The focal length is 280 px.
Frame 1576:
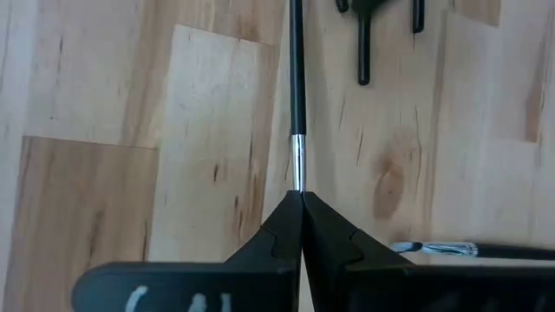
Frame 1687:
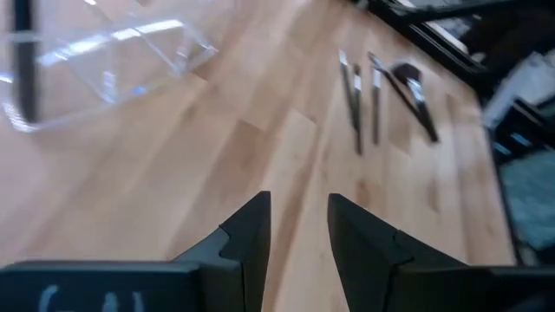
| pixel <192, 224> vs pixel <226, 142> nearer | Pixel <192, 224> |
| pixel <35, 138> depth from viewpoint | 18.5cm |
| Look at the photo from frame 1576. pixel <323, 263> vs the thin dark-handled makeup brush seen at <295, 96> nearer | Pixel <323, 263> |
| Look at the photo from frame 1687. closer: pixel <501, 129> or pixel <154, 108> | Pixel <154, 108> |
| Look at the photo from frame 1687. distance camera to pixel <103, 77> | 22.6cm |
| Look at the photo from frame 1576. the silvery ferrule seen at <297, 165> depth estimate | 11.1cm |
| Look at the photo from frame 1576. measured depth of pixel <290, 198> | 9.8cm |
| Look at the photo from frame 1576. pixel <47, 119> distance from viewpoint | 9.7cm |
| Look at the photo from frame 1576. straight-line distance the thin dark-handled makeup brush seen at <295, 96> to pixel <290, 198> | 4.3cm |
